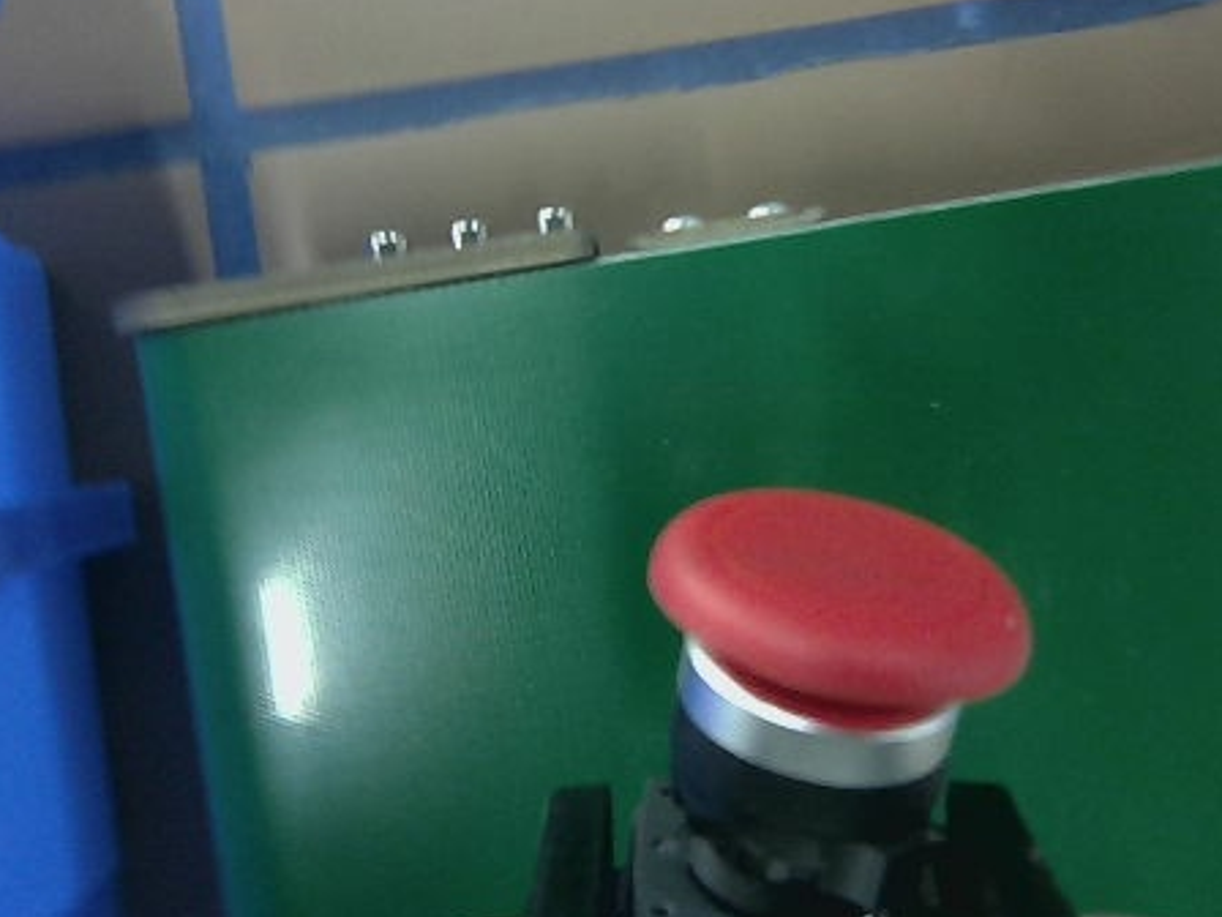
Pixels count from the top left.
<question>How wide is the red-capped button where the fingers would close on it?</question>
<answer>1.6 inches</answer>
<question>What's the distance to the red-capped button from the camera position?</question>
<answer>5.2 inches</answer>
